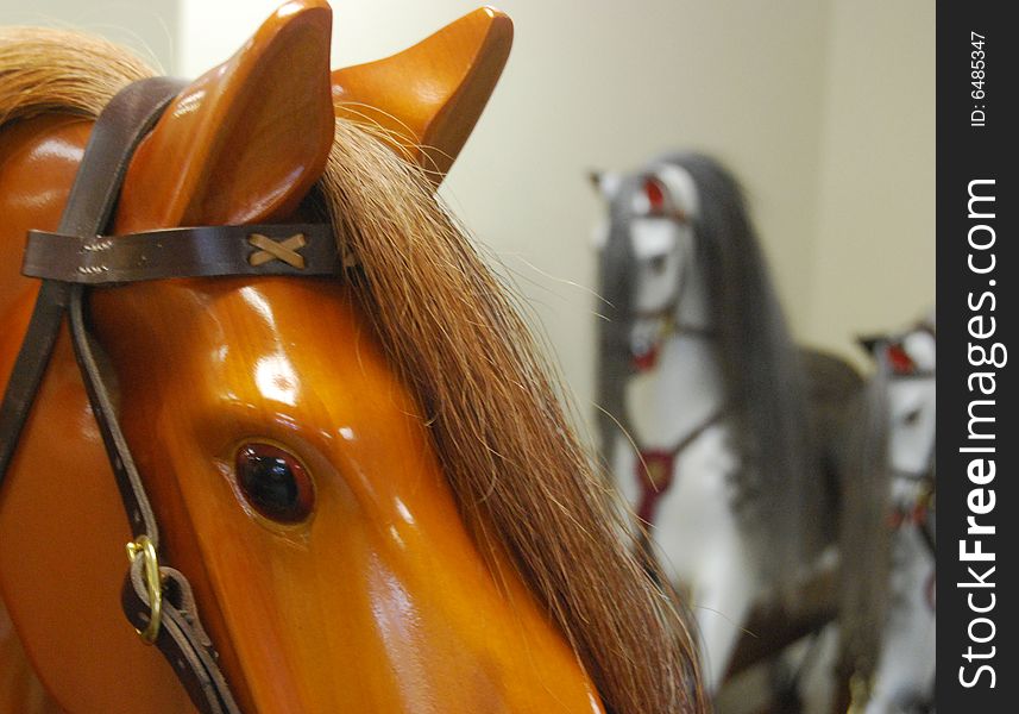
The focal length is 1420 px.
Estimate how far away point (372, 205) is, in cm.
43.8
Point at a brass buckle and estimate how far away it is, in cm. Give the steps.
Position in the image: (150, 584)
Edge pixels: (143, 536), (155, 642)
Apparent size = sqrt((155 - 143)^2 + (642 - 536)^2) = 107 px
Real size: about 3.1 cm
Distance = focal length * real size / apparent size = 1420 * 3.1 / 107 = 41.1 cm
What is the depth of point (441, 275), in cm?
43.7
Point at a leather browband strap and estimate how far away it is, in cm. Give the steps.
Position in the image: (178, 255)
Edge pixels: (24, 260), (335, 248)
Apparent size = sqrt((335 - 24)^2 + (260 - 248)^2) = 311 px
Real size: about 9.4 cm
Distance = focal length * real size / apparent size = 1420 * 9.4 / 311 = 42.9 cm
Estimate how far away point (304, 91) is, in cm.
41.4
